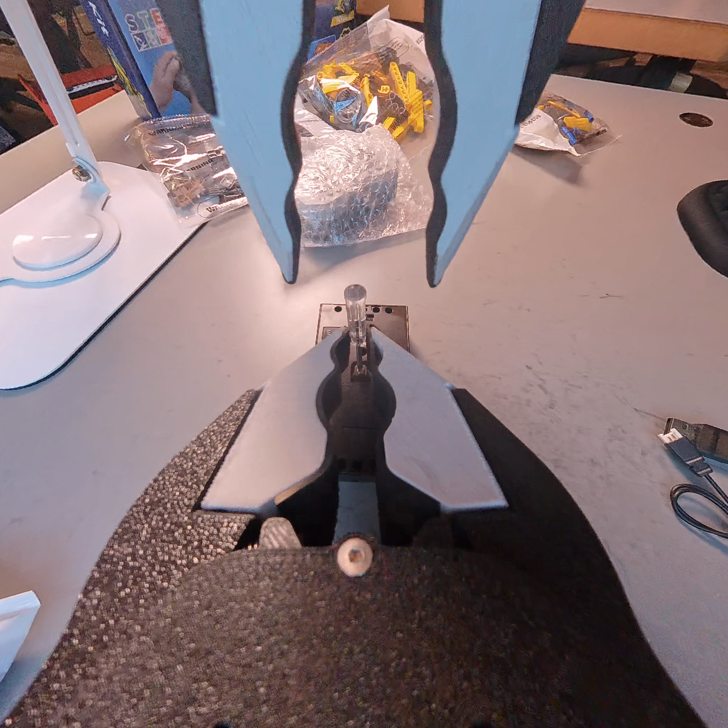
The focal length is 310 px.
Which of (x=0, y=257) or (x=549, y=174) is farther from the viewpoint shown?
(x=549, y=174)

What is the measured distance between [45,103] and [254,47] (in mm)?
2118

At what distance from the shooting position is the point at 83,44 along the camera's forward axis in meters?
1.371

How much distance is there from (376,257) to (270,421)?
0.656 ft

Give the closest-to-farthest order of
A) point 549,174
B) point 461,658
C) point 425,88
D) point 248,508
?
1. point 461,658
2. point 248,508
3. point 549,174
4. point 425,88

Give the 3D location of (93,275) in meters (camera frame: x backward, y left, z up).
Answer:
(-0.233, 0.207, 0.067)

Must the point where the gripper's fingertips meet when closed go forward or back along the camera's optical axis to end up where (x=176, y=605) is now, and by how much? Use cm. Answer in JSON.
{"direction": "back", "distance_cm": 10.6}

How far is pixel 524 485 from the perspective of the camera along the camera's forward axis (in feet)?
0.225

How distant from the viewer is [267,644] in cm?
4.3

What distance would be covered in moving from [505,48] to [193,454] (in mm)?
130

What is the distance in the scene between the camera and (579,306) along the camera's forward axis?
226 millimetres

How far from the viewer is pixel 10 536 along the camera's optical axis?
0.151 metres

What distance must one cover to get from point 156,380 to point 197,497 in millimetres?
162

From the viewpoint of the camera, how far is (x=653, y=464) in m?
0.170

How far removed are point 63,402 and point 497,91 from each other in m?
0.262

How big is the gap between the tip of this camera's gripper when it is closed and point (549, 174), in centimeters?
30.6

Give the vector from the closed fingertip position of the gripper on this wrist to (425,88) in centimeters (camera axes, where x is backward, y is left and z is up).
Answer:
(-21.0, -7.4, 31.3)

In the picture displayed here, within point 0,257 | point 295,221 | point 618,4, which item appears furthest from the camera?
point 618,4

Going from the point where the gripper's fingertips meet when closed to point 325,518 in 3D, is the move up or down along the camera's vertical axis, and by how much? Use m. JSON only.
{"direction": "down", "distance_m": 0.093}

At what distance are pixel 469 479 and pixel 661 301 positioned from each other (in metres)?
0.265

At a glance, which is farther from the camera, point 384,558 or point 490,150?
point 490,150

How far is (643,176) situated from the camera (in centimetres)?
31.1

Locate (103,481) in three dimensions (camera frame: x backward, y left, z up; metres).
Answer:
(-0.164, 0.140, -0.063)

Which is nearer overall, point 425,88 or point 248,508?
point 248,508

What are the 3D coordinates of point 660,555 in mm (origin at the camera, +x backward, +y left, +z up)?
(-148, -144, -93)

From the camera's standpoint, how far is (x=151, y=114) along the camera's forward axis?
33.5cm

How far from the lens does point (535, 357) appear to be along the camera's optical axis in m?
0.205
